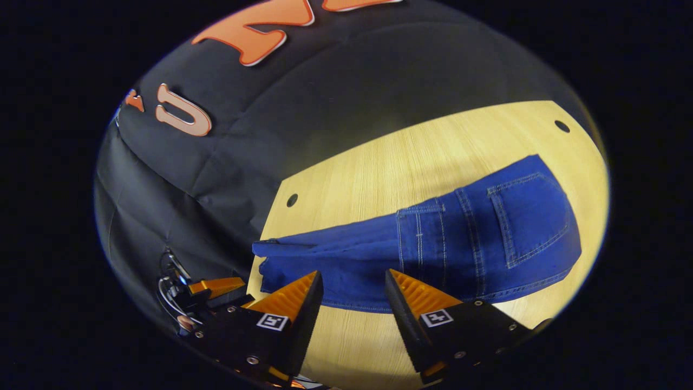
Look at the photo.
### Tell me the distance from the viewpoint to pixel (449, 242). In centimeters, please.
Close to 15.7 cm.

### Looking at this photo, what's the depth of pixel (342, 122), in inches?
About 14.5 in.

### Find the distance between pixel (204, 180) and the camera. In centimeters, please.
Estimated at 50.7 cm.

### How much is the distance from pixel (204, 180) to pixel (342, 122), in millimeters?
Approximately 582 mm.

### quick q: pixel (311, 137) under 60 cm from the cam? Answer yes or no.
Yes

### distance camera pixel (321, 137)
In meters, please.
The camera is 0.416 m from pixel (321, 137).

